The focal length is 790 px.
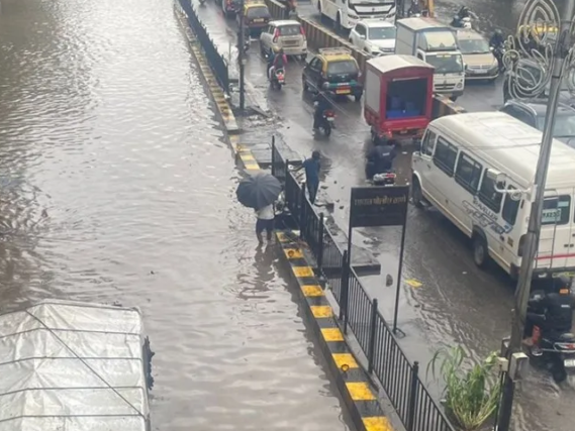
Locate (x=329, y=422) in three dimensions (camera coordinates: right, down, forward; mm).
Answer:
(510, 2528, 9743)

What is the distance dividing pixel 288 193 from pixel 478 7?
104ft

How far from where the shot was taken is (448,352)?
11.2 metres

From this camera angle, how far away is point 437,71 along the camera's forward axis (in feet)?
78.6

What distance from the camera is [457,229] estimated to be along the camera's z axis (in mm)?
15271

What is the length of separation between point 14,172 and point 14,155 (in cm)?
132

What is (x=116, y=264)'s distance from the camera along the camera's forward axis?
1364cm

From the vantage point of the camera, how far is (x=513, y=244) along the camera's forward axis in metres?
12.5

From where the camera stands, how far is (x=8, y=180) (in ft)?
57.8

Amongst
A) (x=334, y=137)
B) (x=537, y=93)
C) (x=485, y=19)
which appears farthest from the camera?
(x=485, y=19)

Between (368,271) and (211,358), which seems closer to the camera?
(211,358)

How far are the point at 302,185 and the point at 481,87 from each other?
1372cm

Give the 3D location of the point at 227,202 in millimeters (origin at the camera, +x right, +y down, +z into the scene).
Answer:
(-1255, -274, 16599)

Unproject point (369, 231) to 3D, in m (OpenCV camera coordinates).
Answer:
(1.52, 0.31, 15.25)

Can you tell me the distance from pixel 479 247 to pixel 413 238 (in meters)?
1.56

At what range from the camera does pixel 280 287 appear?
13209 millimetres

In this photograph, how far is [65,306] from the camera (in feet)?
28.9

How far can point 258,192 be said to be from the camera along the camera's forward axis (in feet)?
45.2

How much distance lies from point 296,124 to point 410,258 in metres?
8.99

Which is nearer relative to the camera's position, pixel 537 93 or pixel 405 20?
pixel 537 93

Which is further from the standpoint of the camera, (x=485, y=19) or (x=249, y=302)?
(x=485, y=19)

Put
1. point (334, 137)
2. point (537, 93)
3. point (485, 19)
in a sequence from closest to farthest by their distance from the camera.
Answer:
point (537, 93)
point (334, 137)
point (485, 19)

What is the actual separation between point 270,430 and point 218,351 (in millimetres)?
1912
